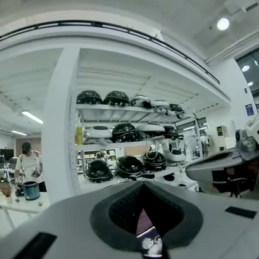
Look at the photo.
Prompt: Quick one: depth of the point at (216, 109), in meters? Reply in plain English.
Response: The camera is separated from the point at (216, 109) by 3.206 meters.

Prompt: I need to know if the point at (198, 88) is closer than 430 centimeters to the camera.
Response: yep

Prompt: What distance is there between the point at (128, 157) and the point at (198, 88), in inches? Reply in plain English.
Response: The Euclidean distance from the point at (128, 157) to the point at (198, 88) measures 90.2 inches.

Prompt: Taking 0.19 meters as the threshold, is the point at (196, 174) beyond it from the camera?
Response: nope

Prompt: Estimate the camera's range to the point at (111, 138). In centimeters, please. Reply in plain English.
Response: In this image, the depth of the point at (111, 138) is roughly 105.9 centimeters.

